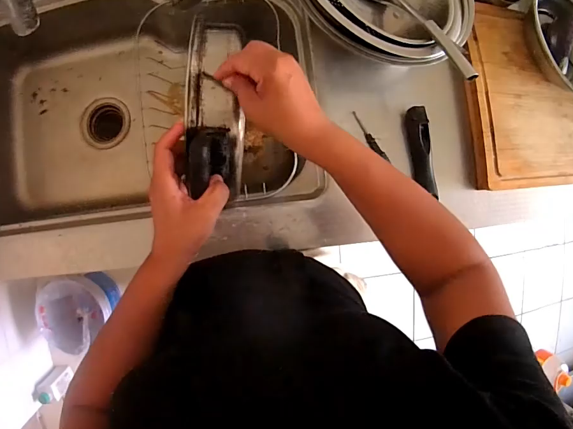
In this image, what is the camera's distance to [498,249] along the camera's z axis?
5.126 ft

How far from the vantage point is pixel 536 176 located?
2.003ft

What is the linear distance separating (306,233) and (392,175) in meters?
0.27

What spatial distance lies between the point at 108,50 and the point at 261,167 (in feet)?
1.55

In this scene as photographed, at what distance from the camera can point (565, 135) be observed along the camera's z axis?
60.9 centimetres

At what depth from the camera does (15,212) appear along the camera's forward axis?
67.9cm

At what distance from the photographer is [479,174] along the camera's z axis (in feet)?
1.99

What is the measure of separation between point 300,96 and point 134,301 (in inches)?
9.75

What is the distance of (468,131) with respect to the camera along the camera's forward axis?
0.62m

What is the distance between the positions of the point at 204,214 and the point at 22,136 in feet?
2.07

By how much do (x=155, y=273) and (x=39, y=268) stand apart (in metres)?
0.33

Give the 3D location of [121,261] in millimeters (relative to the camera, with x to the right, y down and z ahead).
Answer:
(-255, 71, 562)

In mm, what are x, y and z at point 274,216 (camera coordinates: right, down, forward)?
(-18, 3, 583)

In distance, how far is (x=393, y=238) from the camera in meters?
0.36

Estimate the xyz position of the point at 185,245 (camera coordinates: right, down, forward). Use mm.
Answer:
(-95, 29, 359)

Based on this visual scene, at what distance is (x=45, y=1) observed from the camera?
0.49 meters

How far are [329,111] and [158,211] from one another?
12.94 inches

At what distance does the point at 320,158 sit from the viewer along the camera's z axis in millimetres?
343
